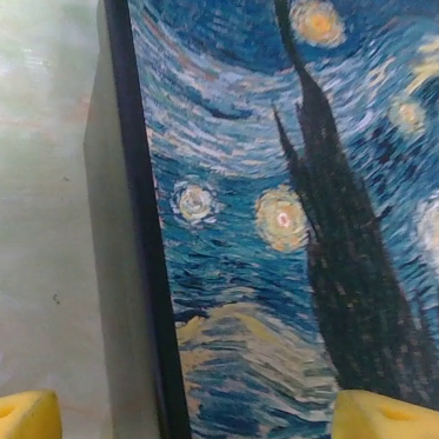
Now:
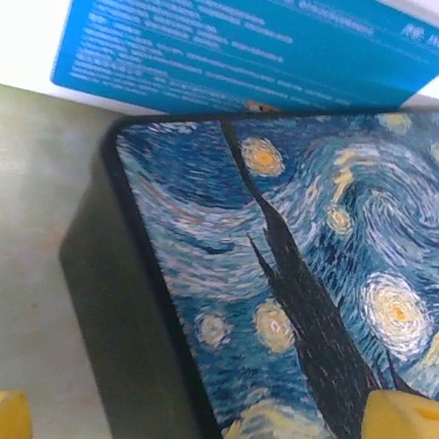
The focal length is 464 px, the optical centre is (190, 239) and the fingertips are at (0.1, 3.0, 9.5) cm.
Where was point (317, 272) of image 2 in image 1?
[359, 169]
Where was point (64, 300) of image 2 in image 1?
[83, 173]
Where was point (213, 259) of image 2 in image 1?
[217, 124]
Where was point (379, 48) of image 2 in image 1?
out of view
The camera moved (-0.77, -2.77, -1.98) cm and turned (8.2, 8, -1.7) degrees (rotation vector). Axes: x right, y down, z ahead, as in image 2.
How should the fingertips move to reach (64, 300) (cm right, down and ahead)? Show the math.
In image 1: (83, 173)
Lens distortion: small
With the camera's turn undone = (83, 173) rotated by (-8.2, -8, 1.7) degrees = (15, 234)
Shift in y = 234 − 300 = -66 px
Pixels from centre = 234 − 239 = -5 px
Depth = (focal length × move down − pixels from centre × move ahead) ÷ shift = (464 × (-2.77) − (-5) × (-1.98)) ÷ (-66) = (-1285.28 − 9.9) ÷ (-66) = -1295.18 ÷ (-66) = 19.6 cm
Right of the camera = (x − centre x) × depth ÷ focal length = (64 − 190) × 19.6 ÷ 464 = -5.3 cm
Down from the camera = (y − centre y) × depth ÷ focal length = (300 − 239) × 19.6 ÷ 464 = 2.6 cm
From the fingertips = (right, down, depth) − fingertips = (-5.3, 2.6, 19.6) − (0.1, 3.0, 9.5) = (-5.4, -0.4, 10.1) cm
Between the fingers? no
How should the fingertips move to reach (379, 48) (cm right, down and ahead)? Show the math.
In image 1: out of view, so can't triangulate
Depth ≈ 21.4 cm
Right of the camera = (x − centre x) × depth ÷ focal length = (379 − 190) × 21.4 ÷ 464 = 8.7 cm
Down from the camera = (y − centre y) × depth ÷ focal length = (48 − 239) × 21.4 ÷ 464 = -8.8 cm
From the fingertips = (right, down, depth) − fingertips = (8.7, -8.8, 21.4) − (0.1, 3.0, 9.5) = (8.6, -11.8, 11.9) cm
Between the fingers? no
